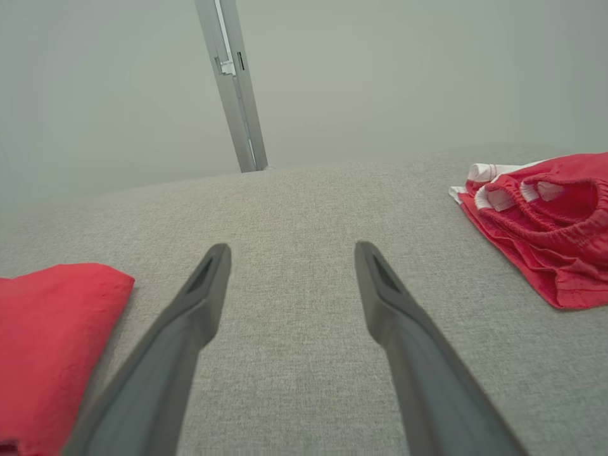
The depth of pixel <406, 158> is 43.2 centimeters.
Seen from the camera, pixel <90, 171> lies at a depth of 78.5 centimeters.
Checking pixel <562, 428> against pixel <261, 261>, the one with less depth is pixel <562, 428>.
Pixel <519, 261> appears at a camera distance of 23.5 centimeters.
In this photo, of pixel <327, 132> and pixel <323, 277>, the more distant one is pixel <327, 132>.
